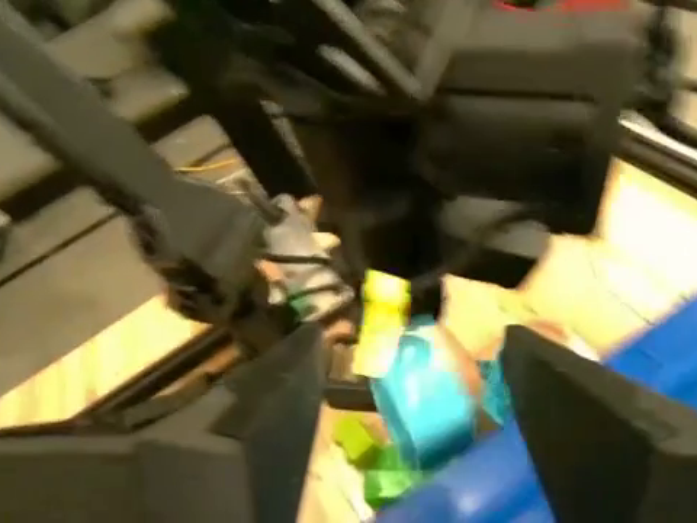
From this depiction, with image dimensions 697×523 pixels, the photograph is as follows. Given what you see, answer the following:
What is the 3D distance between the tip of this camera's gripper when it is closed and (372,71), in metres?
0.083

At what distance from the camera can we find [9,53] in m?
0.266

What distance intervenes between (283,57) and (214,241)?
8.63 inches

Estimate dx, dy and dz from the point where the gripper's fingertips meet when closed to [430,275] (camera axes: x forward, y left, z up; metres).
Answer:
(0.123, -0.025, 0.012)

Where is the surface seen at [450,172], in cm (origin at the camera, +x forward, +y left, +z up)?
(16.1, -3.6, 3.1)

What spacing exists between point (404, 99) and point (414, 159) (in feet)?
0.098

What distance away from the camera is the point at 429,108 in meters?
0.154

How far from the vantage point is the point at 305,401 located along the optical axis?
0.087 m

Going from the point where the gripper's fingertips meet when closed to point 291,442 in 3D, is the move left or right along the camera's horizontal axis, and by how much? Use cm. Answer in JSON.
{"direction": "left", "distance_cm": 2.6}

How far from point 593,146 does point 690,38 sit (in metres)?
2.049

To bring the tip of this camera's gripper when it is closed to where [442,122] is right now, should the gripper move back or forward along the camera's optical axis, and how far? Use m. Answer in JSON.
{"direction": "forward", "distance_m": 0.046}

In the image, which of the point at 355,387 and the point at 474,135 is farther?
the point at 355,387

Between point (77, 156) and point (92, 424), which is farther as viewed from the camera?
point (92, 424)

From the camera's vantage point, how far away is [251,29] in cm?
13.7

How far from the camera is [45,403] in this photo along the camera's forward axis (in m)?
0.530

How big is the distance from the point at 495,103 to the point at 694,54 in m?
1.964

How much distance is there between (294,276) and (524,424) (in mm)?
388

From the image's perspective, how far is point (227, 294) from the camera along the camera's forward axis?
1.160 ft

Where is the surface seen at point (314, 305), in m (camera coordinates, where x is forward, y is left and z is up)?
(0.442, 0.031, -0.042)

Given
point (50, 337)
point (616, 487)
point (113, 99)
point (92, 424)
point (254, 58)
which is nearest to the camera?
point (616, 487)

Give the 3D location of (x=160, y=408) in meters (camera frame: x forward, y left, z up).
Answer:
(0.426, 0.168, -0.132)

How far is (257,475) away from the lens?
0.063 meters

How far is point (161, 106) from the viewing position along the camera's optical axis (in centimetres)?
58.5

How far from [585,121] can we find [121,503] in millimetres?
144

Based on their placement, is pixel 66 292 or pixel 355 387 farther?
pixel 66 292

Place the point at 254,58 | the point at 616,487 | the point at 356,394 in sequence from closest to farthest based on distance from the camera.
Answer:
the point at 616,487
the point at 254,58
the point at 356,394

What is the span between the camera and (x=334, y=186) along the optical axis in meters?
0.192
